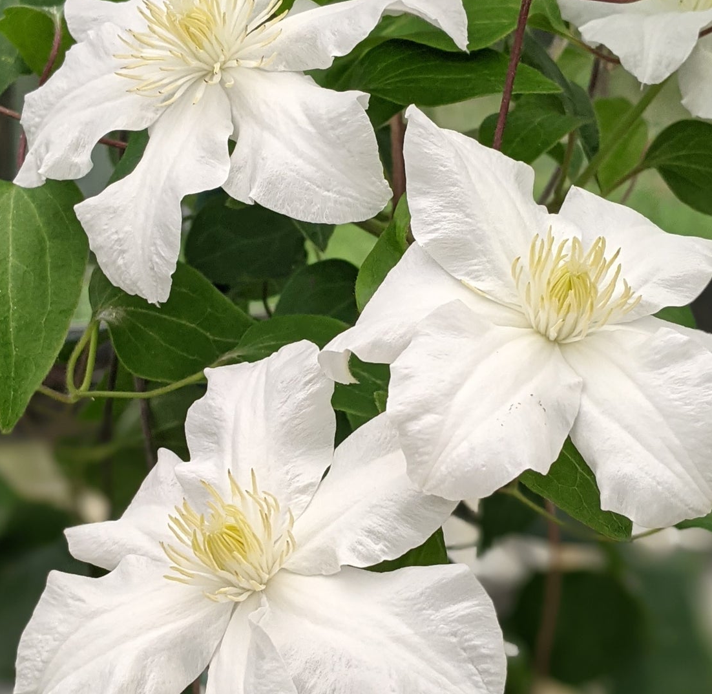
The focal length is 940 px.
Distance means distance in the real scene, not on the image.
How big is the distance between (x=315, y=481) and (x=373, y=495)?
2 cm

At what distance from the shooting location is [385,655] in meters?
0.27

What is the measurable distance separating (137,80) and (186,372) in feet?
0.35

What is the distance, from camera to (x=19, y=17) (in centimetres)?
36

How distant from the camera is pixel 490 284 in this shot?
0.96 feet

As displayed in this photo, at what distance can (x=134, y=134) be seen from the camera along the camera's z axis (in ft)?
1.21

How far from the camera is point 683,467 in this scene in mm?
261

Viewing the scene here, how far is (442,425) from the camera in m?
0.25

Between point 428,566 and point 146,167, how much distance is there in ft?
0.52

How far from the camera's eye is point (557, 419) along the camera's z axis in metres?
0.27

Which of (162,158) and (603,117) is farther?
(603,117)

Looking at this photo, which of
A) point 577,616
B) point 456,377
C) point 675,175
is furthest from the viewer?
point 577,616

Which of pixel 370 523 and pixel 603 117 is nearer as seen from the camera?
pixel 370 523

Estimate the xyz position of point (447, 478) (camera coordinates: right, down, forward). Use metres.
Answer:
(0.02, 0.04, 0.25)

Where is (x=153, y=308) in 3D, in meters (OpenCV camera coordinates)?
(-0.08, -0.01, 0.36)

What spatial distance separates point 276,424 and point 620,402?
4.3 inches

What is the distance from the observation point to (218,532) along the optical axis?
0.96 ft

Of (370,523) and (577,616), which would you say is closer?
(370,523)

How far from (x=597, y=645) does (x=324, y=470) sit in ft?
1.83

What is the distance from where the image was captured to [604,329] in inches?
11.3

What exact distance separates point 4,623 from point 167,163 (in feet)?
1.56

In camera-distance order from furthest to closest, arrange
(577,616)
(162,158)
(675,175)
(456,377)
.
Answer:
(577,616), (675,175), (162,158), (456,377)

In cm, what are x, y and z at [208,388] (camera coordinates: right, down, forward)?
(-5, 1, 32)
